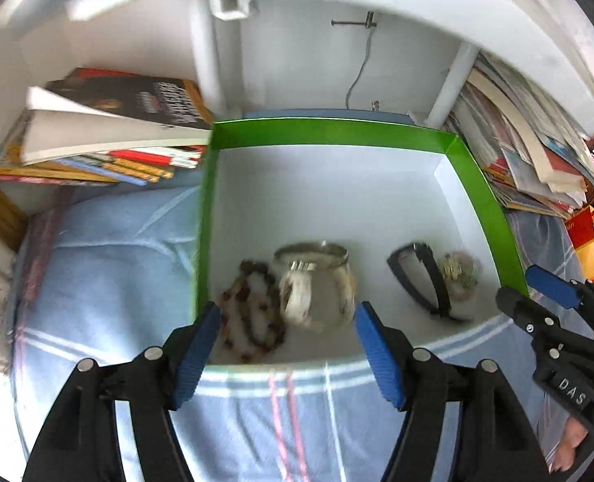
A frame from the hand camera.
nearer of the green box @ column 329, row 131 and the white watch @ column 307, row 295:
the white watch
